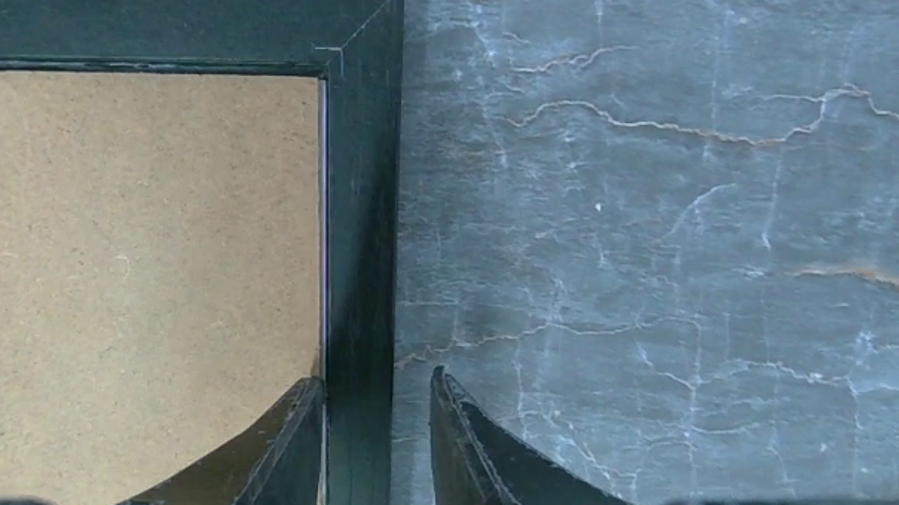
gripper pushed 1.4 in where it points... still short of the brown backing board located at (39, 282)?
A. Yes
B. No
B
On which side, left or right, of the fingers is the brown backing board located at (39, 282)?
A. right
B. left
B
